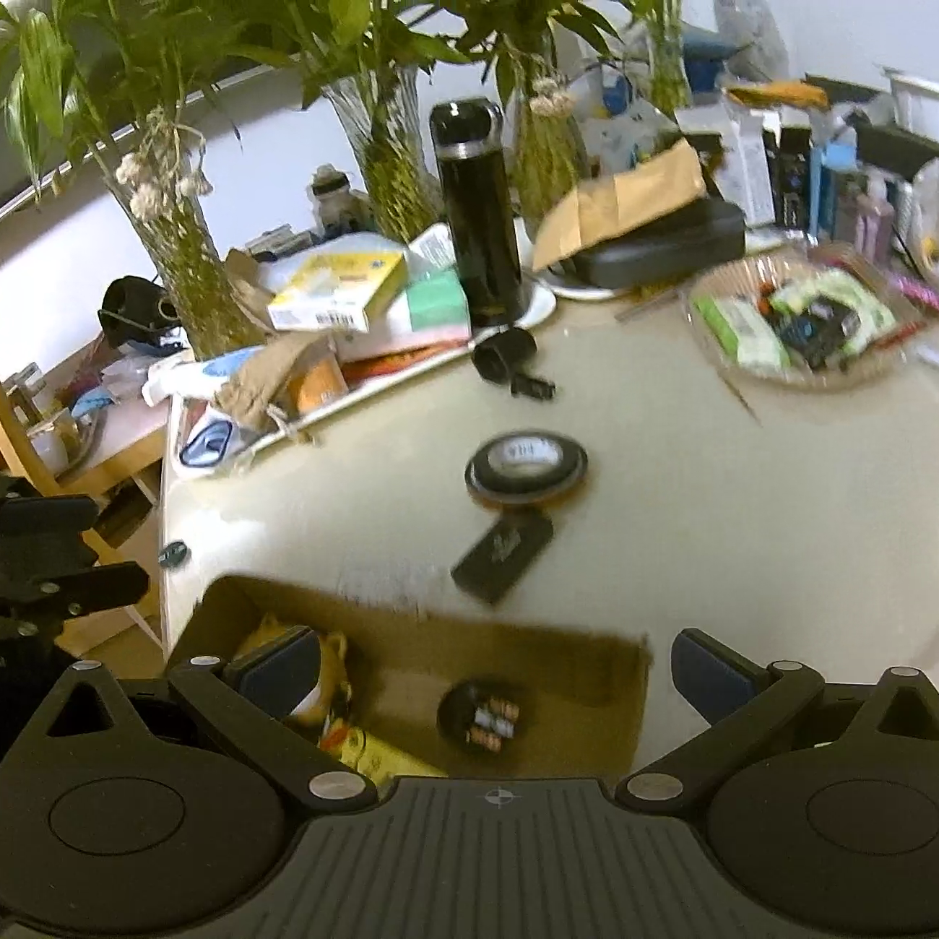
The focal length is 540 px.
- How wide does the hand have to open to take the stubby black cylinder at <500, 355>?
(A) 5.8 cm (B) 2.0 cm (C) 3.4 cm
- (A)
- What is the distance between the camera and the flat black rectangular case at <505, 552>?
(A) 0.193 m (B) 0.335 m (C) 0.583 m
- (B)
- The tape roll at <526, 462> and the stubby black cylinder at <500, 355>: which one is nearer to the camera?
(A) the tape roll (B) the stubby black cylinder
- (A)
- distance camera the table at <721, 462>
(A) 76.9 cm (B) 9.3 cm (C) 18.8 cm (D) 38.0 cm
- (D)
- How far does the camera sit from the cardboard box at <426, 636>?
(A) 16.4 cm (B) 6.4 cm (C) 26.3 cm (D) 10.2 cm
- (C)
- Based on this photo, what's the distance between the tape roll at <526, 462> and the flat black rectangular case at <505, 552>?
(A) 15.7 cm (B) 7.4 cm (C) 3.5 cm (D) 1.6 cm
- (B)
